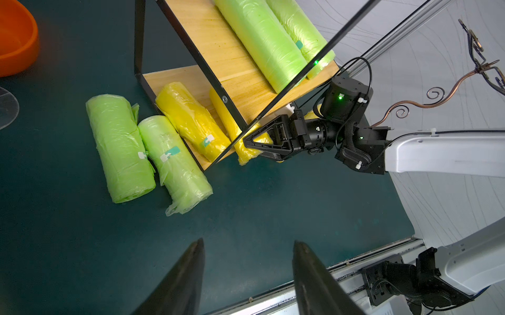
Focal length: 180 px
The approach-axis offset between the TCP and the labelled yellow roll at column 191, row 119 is 0.204 m.
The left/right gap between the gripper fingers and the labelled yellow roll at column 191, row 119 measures 0.090 m left.
